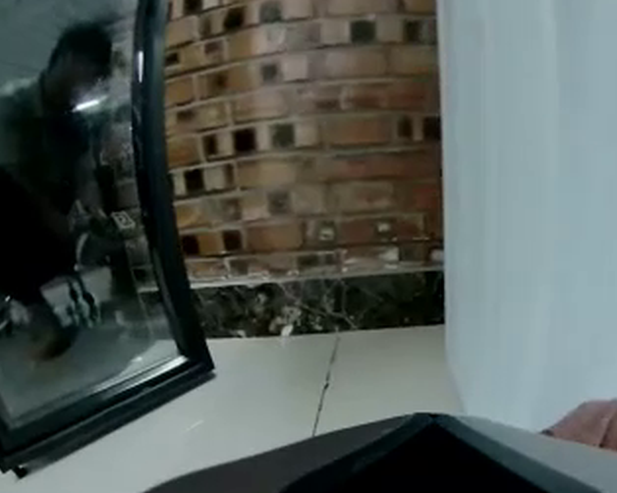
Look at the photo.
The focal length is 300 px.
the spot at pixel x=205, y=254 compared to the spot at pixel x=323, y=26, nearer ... The spot at pixel x=323, y=26.
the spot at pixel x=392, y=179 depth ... 51 centimetres.
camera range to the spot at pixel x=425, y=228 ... 51 centimetres.
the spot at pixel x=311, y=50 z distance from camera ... 50 centimetres.
